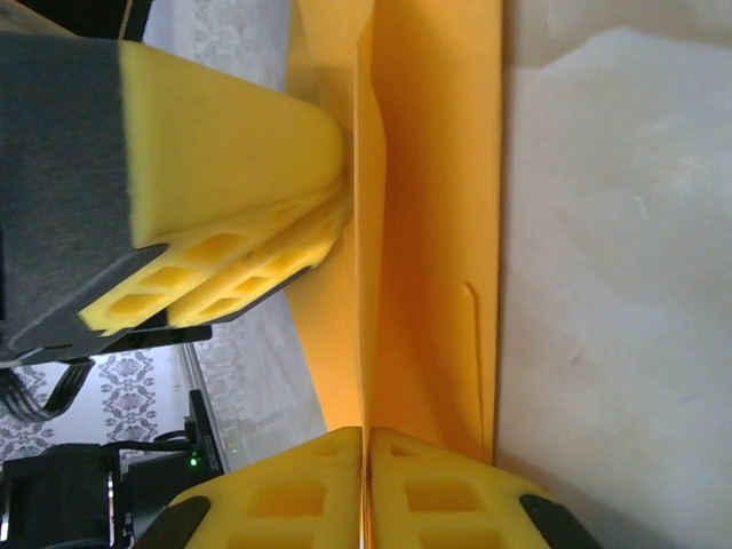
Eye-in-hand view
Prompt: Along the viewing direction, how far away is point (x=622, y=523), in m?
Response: ~0.059 m.

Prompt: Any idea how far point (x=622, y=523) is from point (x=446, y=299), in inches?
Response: ~1.8 in.

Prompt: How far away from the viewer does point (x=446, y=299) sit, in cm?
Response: ~8.8 cm.

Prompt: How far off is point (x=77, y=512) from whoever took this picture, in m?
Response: ~0.318 m.

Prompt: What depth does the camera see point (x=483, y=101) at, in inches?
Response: ~3.0 in.

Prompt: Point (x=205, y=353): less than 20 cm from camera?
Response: No.

